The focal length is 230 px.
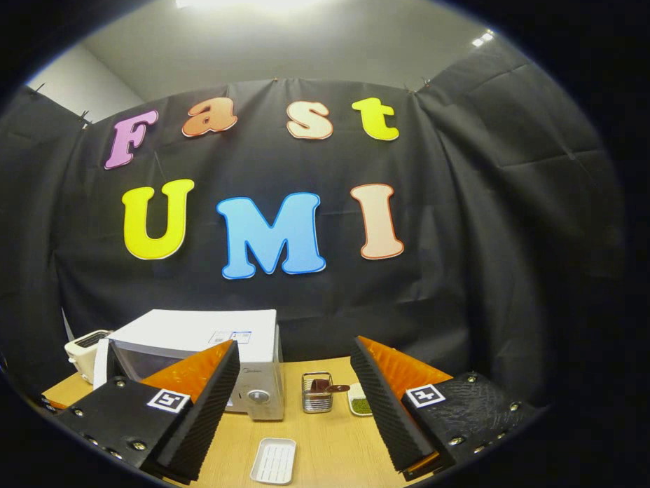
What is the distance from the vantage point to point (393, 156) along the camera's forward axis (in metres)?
0.828

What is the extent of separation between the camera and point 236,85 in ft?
2.324

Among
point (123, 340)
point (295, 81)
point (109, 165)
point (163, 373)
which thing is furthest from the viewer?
point (295, 81)

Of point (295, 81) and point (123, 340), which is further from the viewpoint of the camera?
point (295, 81)

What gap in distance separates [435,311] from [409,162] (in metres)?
0.677

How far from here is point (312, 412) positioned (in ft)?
1.282

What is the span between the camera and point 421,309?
2.506 ft

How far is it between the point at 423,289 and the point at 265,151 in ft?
2.693

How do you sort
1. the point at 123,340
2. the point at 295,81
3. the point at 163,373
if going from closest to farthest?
the point at 163,373 → the point at 123,340 → the point at 295,81

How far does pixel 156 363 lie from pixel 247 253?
474 millimetres

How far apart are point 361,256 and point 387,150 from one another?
1.657ft

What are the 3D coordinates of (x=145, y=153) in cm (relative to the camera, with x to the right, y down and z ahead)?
(-66.9, -40.9, 58.5)

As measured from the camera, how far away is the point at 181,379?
75 mm

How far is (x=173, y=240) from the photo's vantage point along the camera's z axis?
0.604m

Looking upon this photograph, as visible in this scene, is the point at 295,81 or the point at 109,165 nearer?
the point at 109,165

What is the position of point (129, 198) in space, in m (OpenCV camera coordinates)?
(-0.693, -0.199, 0.560)

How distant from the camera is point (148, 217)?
0.586m

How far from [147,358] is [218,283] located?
375 mm

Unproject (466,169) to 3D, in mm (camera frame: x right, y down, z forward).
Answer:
(583, -336, 727)

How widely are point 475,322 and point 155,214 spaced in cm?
127.2

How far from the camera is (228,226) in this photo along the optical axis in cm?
67.9

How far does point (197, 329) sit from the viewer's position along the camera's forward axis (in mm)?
430

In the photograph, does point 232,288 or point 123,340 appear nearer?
point 123,340
